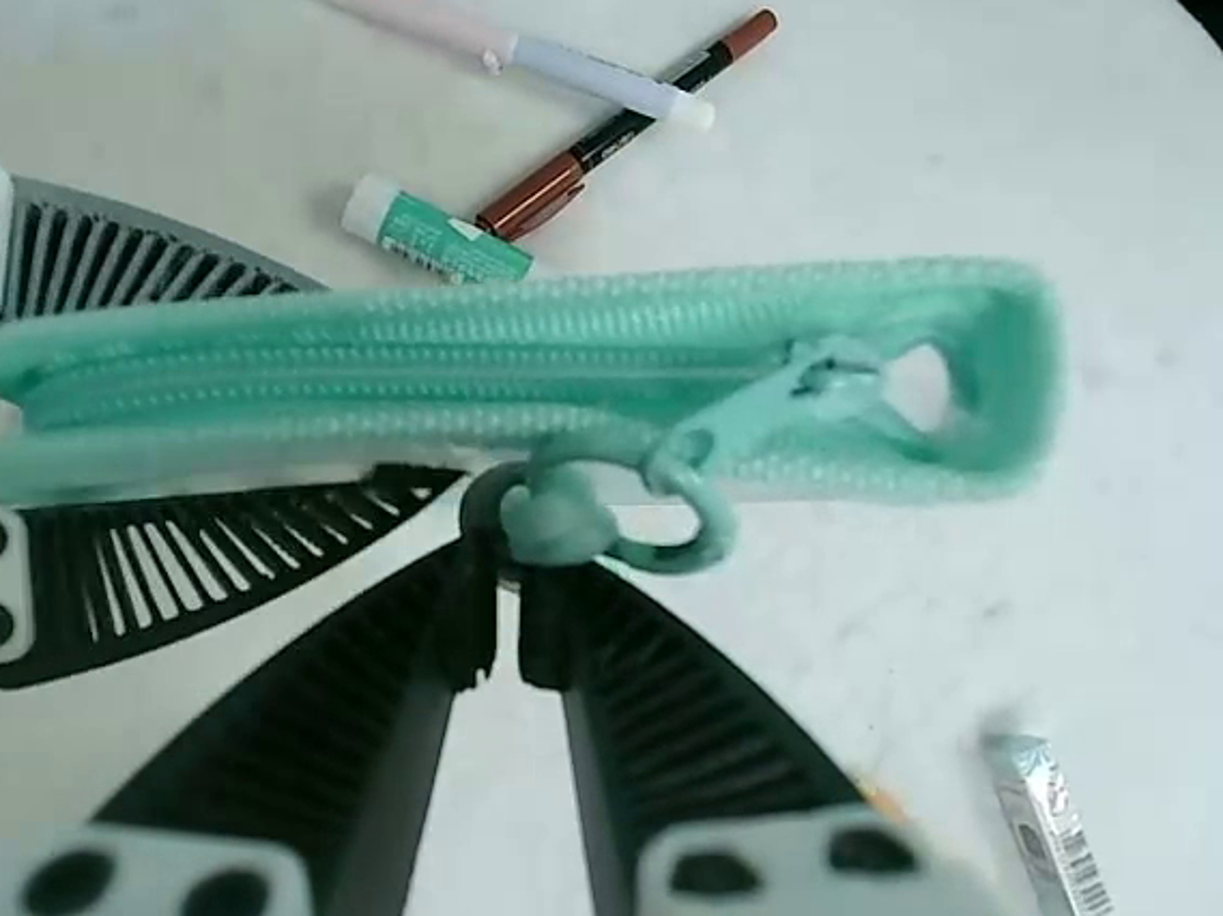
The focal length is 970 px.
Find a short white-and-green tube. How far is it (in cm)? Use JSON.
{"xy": [433, 235], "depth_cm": 30.6}
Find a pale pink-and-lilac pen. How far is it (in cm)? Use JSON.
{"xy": [504, 50], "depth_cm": 32.8}
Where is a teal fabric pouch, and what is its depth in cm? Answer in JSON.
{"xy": [473, 388], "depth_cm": 13.0}
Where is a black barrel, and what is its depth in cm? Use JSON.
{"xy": [632, 127], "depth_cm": 33.7}
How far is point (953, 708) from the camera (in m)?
0.328
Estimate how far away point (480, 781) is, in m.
0.307
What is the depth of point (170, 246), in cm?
16.4
